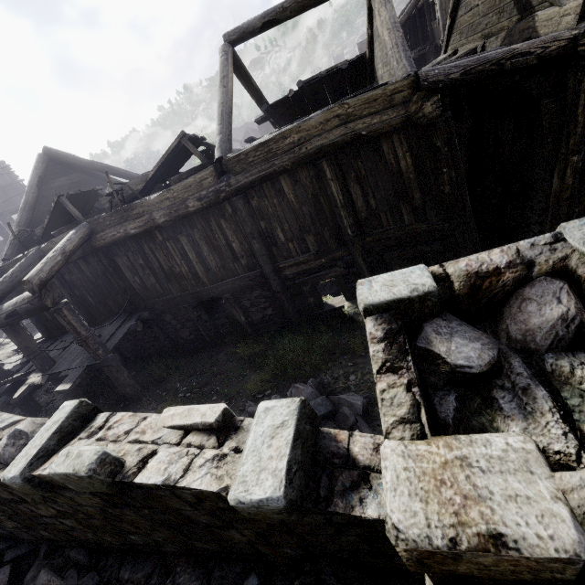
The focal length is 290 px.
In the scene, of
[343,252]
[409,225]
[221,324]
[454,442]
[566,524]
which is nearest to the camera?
[566,524]

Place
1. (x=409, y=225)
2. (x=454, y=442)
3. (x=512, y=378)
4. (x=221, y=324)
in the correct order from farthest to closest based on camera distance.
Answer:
(x=221, y=324) → (x=409, y=225) → (x=512, y=378) → (x=454, y=442)

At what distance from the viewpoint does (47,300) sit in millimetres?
7246

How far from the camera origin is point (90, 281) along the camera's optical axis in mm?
9562

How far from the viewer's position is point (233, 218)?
7.71 m

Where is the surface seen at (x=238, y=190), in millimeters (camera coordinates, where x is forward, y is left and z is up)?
(7246, 1347, 2525)

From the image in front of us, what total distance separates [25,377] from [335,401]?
31.9 feet

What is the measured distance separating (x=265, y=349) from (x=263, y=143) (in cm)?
539

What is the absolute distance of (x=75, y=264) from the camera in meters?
9.34

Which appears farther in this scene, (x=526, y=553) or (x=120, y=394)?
(x=120, y=394)

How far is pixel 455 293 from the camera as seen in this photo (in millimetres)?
1786

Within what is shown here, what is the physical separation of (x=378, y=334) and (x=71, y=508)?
13.1 ft

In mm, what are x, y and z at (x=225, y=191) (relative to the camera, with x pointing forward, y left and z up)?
(7285, 1673, 2516)

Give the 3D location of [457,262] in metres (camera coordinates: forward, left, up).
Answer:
(1.85, -1.04, 0.19)

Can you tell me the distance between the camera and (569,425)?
1350 millimetres

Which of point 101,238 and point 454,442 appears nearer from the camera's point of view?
point 454,442

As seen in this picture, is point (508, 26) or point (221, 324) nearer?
point (508, 26)

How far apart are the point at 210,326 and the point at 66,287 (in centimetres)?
502

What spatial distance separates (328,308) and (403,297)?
22.3 feet

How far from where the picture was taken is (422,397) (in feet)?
5.42

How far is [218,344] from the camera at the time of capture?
1012cm

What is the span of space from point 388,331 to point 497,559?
107cm

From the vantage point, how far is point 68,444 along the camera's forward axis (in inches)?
115
